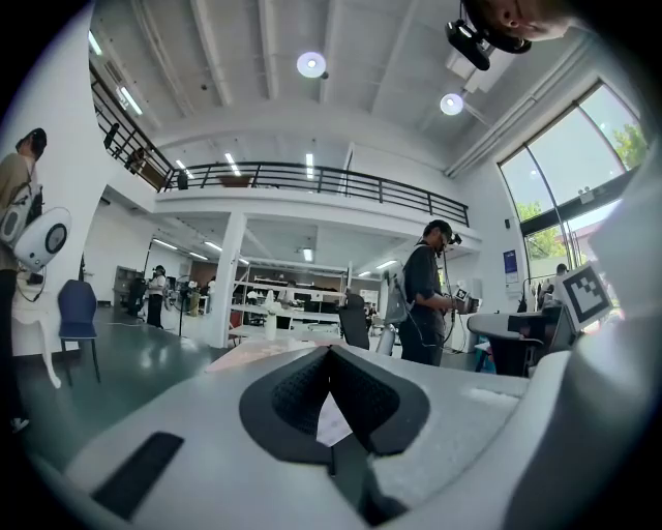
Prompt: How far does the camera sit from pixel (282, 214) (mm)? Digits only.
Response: 2542

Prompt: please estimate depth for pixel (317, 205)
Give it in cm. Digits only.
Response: 262.7

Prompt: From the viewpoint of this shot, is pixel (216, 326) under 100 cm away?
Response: no

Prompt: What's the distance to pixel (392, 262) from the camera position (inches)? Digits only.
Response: 175.9

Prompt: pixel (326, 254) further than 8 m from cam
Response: no

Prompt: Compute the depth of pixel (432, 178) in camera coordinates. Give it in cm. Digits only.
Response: 348.4

